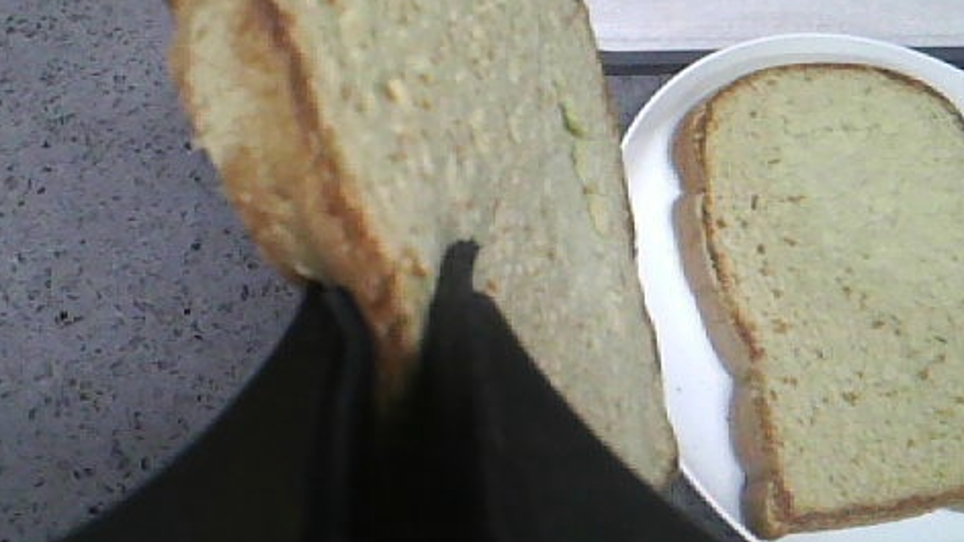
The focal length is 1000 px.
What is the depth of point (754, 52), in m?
0.330
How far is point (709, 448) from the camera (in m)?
0.281
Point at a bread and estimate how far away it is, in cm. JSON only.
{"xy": [879, 299], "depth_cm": 28.9}
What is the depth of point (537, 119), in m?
0.156
